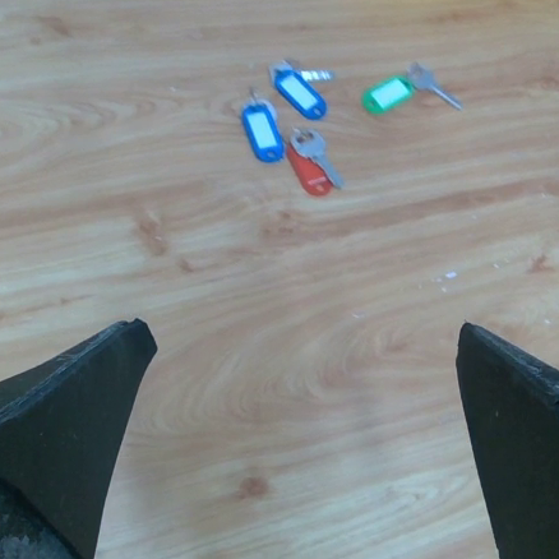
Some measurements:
Input: If the box drawn around the green tag at pixel <395, 91> is expanded until it covers the blue-tagged key at pixel <259, 114> too, which vertical edge of the box stays where it was, the right or left one?
Output: Right.
Input: Someone told to hand over the right one of the green tag at pixel <395, 91> and the blue-tagged key at pixel <259, 114>, as seen in this photo, gives the green tag at pixel <395, 91>. Was that wrong?
Output: No.
